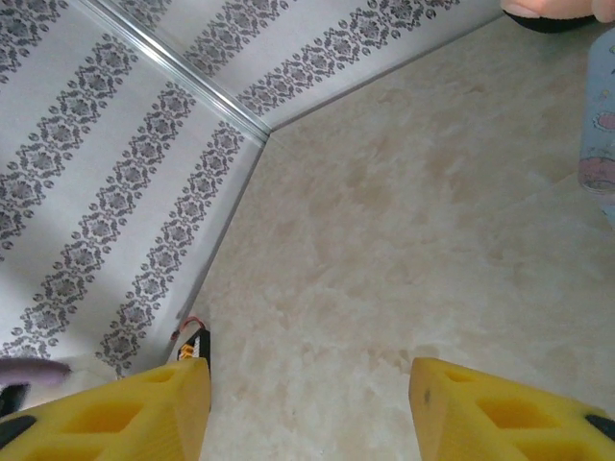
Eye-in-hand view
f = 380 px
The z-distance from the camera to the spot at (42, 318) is 63.6 cm.
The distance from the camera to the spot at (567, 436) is 5.9 cm.
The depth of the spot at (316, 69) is 67.1 cm.
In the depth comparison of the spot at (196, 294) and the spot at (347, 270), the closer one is the spot at (347, 270).
